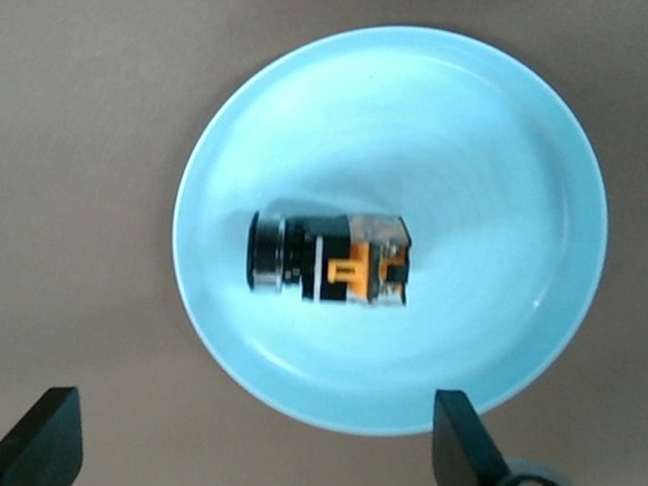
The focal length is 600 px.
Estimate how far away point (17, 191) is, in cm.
27.3
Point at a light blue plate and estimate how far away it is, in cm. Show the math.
Position in the image: (421, 126)
Edge pixels: (184, 299), (594, 159)
Apparent span = sqrt((594 - 184)^2 + (299 - 159)^2) = 433 px
Actual span ≈ 18.4 cm
Depth = focal length * actual span / apparent span = 600 * 18.4 / 433 = 25.5 cm
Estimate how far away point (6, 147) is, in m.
0.27
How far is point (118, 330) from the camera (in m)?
0.29
